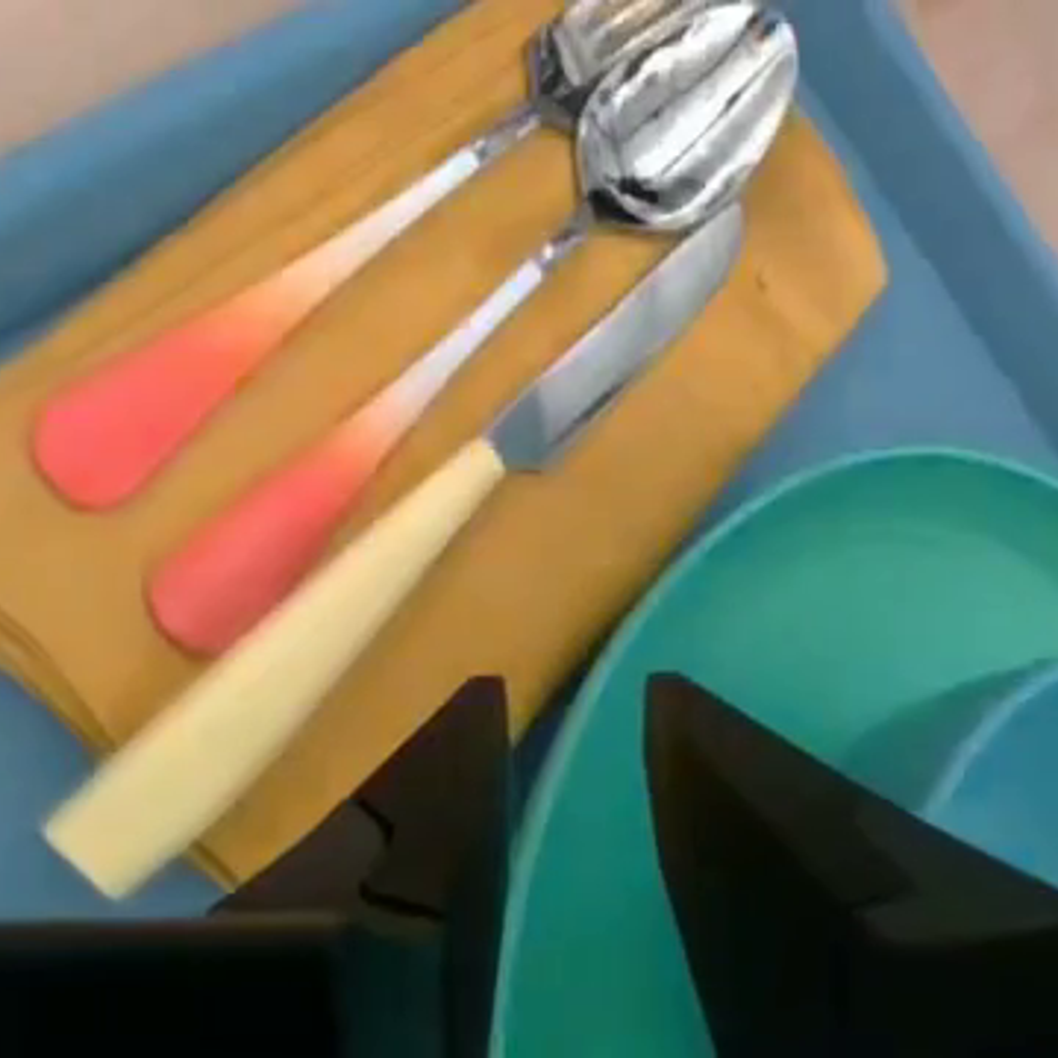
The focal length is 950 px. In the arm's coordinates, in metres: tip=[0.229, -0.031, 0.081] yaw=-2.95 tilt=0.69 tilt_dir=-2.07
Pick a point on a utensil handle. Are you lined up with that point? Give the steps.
Utensil handle: at (207, 747)
Where the gripper would land, going straight down: (342, 702)
Error right in the image ≈ -0.025 m
Error up in the image ≈ -0.008 m
Image right, in the arm's axes = (cos(yaw), sin(yaw)) = (cos(-2.95), sin(-2.95)) = (-0.982, -0.190)
Image up, in the arm's axes = (-sin(yaw), cos(yaw)) = (0.190, -0.982)
Move = error right × image right + error up × image up = -0.025 × (-0.982, -0.190) + (-0.008) × (0.190, -0.982) = (0.023, 0.013) m
Goal = tip + move = (0.229, -0.031) + (0.023, 0.013) = (0.252, -0.018) m
Distance to move = √(0.023² + 0.013²) = 0.026 m
Lined up (within 0.02 m)? 0.026 ≥ 0.02, so no
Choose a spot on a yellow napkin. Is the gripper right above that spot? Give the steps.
Yellow napkin: at (22, 571)
Where the gripper would land, going straight down: (342, 702)
Error right in the image ≈ -0.056 m
Error up in the image ≈ 0.022 m
Image right, in the arm's axes = (cos(yaw), sin(yaw)) = (cos(-2.95), sin(-2.95)) = (-0.982, -0.190)
Image up, in the arm's axes = (-sin(yaw), cos(yaw)) = (0.190, -0.982)
Move = error right × image right + error up × image up = -0.056 × (-0.982, -0.190) + 0.022 × (0.190, -0.982) = (0.059, -0.011) m
Goal = tip + move = (0.229, -0.031) + (0.059, -0.011) = (0.288, -0.042) m
Distance to move = √(0.059² + (-0.011)²) = 0.060 m
Lined up (within 0.02 m)? 0.060 ≥ 0.02, so no
